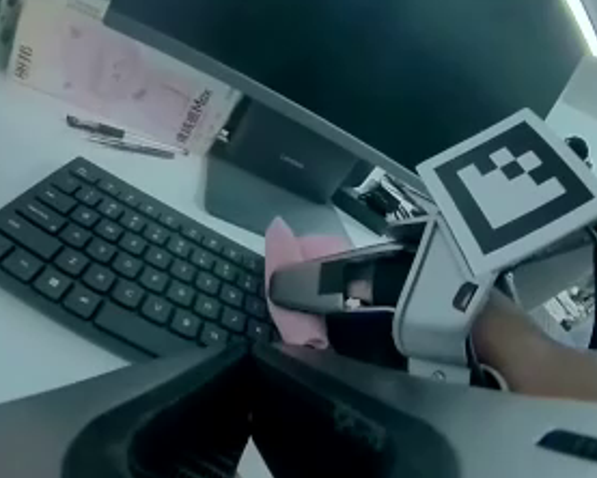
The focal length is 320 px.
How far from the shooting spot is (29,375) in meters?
0.119

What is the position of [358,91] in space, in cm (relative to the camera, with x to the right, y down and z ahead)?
(6.8, -15.5, 32.5)

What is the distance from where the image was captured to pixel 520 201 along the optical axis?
0.401 ft

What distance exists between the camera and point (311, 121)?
0.331 m

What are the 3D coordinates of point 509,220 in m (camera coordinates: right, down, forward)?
(0.084, -0.005, 0.122)

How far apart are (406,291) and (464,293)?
0.075 feet

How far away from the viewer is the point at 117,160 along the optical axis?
0.931 feet

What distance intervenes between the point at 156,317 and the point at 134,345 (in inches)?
0.84

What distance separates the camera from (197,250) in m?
0.233

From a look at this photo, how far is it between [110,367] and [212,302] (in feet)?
0.250

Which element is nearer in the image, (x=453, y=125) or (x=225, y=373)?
(x=225, y=373)

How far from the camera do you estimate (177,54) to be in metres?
0.260

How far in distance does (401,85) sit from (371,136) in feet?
0.219

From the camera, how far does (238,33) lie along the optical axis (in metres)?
0.262

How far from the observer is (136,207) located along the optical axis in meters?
0.226

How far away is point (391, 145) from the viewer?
1.227 feet

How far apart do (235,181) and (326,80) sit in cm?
15.9

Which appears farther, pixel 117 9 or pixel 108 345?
pixel 117 9

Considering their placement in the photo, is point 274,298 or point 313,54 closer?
point 274,298

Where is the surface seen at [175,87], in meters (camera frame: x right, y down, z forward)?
(-0.140, -0.175, 0.331)

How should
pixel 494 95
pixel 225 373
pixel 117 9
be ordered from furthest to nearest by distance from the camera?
pixel 494 95, pixel 117 9, pixel 225 373

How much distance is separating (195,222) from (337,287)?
13.7cm

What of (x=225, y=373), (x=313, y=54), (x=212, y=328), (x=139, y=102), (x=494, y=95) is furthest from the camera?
(x=494, y=95)
